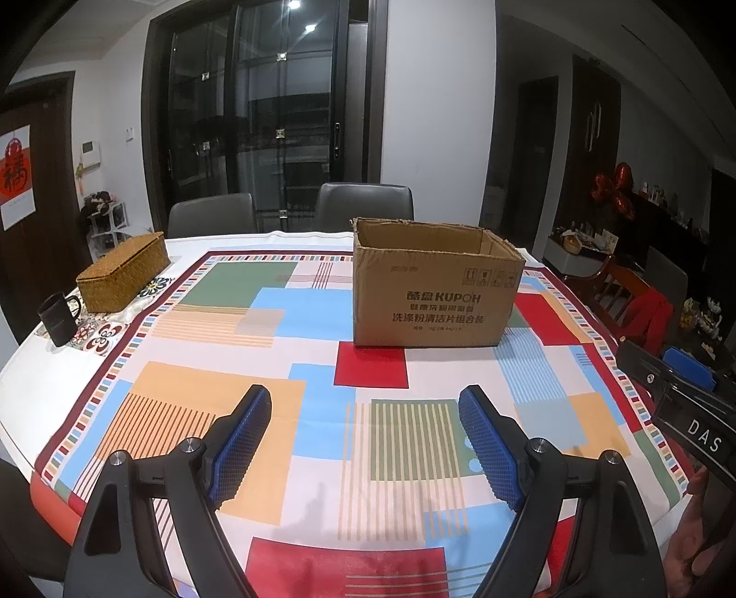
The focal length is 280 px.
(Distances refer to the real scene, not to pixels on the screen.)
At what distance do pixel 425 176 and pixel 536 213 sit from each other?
6.229 ft

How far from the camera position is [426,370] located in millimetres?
374

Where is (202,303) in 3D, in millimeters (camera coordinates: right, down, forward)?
(-317, -18, 487)

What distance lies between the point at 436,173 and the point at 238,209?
1.023 m

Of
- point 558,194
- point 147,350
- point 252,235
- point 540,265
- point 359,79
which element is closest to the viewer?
point 147,350

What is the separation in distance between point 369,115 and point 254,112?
0.680m

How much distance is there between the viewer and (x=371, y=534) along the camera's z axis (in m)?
0.197

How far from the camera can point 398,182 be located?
1.387 m

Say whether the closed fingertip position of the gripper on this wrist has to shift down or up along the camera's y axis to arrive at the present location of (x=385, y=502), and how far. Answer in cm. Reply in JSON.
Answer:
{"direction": "down", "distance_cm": 14.5}

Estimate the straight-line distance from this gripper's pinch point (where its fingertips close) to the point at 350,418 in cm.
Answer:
19.7

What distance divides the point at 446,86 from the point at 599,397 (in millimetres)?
1485

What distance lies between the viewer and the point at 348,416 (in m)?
0.310

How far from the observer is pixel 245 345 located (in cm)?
39.9

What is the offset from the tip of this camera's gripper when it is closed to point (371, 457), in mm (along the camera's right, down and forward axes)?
(8, 116, 137)

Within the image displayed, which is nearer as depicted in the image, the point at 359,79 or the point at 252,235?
the point at 252,235

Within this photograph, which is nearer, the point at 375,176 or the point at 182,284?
the point at 182,284

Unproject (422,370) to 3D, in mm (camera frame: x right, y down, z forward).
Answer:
(79, 78, 376)

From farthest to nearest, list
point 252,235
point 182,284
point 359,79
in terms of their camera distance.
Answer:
point 359,79, point 252,235, point 182,284

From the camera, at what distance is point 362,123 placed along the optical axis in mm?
1280

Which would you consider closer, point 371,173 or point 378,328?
point 378,328

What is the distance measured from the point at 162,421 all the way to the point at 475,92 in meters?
1.718

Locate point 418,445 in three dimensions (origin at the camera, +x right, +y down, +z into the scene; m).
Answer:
(0.058, 0.144, 0.280)

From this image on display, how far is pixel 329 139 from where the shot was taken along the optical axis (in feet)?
4.445

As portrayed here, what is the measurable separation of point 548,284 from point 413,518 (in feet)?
2.142

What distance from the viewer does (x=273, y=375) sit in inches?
13.98

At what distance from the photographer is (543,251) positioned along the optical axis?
2.355 m

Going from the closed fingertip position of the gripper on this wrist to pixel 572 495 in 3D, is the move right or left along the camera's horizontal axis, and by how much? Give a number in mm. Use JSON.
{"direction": "right", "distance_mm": 62}
